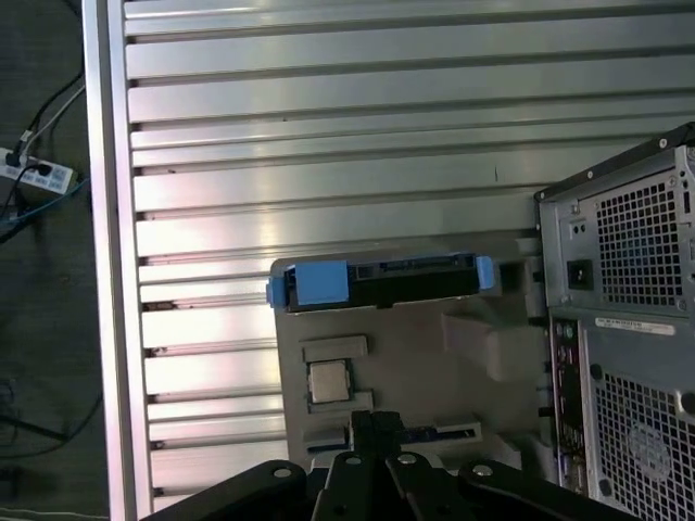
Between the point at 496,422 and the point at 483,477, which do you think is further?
the point at 496,422

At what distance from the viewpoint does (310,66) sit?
1.274ft

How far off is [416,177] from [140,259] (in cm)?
25.6

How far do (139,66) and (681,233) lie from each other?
0.429m

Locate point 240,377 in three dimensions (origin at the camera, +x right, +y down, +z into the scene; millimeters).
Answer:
(-91, 97, 374)

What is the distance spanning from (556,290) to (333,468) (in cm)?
32.2

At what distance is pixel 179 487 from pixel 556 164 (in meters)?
0.441

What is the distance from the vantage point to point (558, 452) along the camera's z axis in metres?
0.366

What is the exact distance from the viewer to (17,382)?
46.63 inches

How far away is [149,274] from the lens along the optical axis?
0.376 metres

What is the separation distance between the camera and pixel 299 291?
0.218 metres

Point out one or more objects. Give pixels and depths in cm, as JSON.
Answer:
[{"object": "power strip", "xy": [34, 174], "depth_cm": 119.3}, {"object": "grey holder tray", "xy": [434, 346], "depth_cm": 37.1}]

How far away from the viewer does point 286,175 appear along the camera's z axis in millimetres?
383

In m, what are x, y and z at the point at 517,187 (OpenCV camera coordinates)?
(0.156, -0.071, 0.388)

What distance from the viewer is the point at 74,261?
120.6 centimetres

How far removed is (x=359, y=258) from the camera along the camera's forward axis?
376 millimetres

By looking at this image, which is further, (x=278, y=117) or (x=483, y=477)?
(x=278, y=117)

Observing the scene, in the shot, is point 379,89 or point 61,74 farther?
point 61,74
